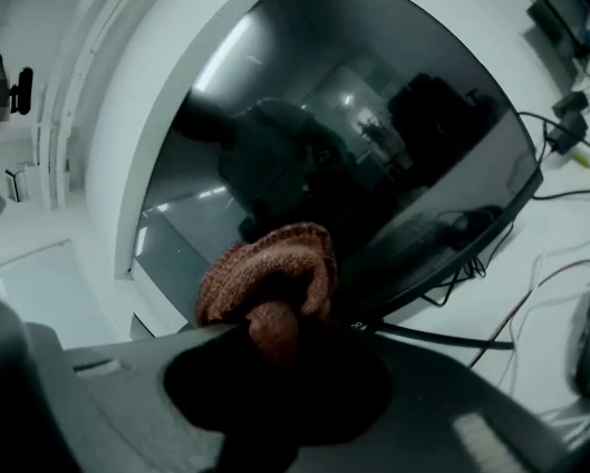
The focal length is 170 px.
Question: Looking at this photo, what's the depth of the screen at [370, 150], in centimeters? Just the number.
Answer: 13

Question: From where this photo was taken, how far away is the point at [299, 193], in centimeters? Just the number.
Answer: 16

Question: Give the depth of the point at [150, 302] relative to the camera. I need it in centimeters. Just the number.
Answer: 114

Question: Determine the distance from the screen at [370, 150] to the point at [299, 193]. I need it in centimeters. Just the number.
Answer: 8

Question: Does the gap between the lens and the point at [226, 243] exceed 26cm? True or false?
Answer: false

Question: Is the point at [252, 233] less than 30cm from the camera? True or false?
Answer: true

